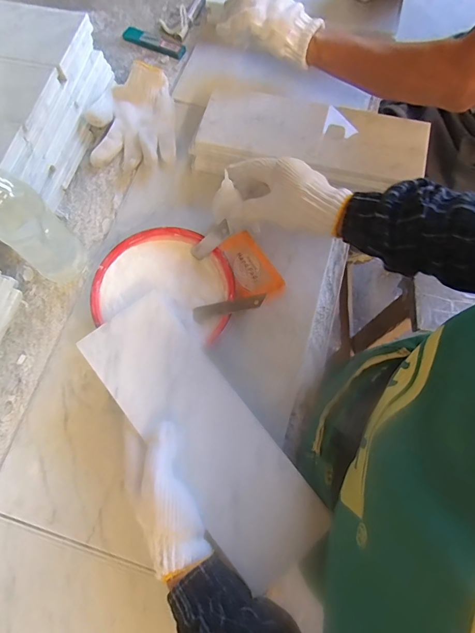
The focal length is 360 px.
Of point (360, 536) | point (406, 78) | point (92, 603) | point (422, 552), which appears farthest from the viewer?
point (406, 78)

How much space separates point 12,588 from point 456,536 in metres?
0.43

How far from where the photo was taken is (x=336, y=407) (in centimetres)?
36.5

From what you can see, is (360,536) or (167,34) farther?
(167,34)

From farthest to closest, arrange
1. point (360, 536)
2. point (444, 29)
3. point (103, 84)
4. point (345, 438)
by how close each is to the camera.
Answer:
point (444, 29) → point (103, 84) → point (345, 438) → point (360, 536)

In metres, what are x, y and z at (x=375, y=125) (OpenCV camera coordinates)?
(0.185, -0.254, 0.486)

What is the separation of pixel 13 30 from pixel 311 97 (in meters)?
0.43

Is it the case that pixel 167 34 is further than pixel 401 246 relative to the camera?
Yes

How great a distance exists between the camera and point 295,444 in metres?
0.42

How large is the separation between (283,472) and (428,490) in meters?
0.18

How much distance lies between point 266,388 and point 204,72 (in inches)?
20.16

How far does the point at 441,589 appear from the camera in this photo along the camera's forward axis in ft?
0.58

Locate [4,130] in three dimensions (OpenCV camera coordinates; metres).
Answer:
(-0.287, -0.230, 0.450)

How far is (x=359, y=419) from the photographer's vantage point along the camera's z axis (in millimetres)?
333

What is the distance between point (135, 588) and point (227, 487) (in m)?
0.15

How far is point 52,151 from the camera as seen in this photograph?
48.9 cm

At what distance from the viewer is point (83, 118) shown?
522mm

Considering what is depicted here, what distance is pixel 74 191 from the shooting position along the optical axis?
21.06 inches

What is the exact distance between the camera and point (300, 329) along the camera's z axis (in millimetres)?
460

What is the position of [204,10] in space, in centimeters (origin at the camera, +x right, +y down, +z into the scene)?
(-5.7, -52.4, 62.3)

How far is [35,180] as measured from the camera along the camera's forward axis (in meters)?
0.48

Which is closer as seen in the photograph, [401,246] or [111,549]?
[401,246]

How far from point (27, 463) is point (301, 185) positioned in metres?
0.44
